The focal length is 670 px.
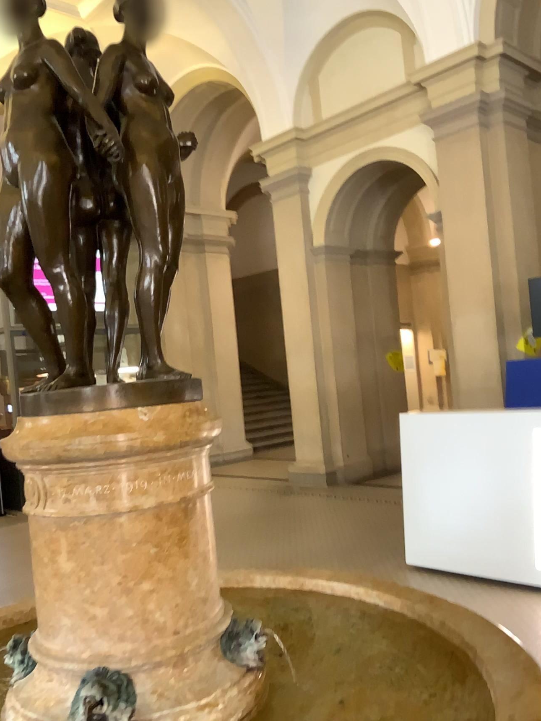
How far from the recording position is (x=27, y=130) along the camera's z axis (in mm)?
1517

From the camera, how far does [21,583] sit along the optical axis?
101 inches

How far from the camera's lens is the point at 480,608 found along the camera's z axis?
422 cm

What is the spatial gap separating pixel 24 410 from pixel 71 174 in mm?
567

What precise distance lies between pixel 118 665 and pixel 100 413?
56 centimetres

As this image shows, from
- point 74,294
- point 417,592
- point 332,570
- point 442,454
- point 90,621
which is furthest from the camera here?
point 442,454

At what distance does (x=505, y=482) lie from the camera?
4360mm

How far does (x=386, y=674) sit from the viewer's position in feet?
6.04

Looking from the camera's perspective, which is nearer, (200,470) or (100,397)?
(100,397)

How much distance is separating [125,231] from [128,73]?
37 cm

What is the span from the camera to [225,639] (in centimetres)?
163

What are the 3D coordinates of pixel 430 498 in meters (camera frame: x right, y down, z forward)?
(1.13, 0.98, 4.75)

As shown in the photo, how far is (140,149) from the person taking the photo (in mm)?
1605

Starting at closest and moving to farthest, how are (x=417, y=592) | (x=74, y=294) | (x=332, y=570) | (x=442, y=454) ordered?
(x=74, y=294) → (x=417, y=592) → (x=332, y=570) → (x=442, y=454)

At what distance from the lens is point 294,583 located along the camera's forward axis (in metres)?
2.42

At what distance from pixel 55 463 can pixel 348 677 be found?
1.01 meters

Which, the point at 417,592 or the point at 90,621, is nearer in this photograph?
the point at 90,621

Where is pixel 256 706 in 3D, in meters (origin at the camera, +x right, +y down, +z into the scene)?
(-0.03, 0.85, 1.63)

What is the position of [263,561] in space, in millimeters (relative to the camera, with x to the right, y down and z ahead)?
(-51, 1439, 4785)

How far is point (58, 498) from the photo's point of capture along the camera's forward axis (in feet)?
4.89

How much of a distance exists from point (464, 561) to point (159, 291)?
3.68m

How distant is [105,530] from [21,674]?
0.49 meters

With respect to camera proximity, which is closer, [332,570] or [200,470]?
[200,470]
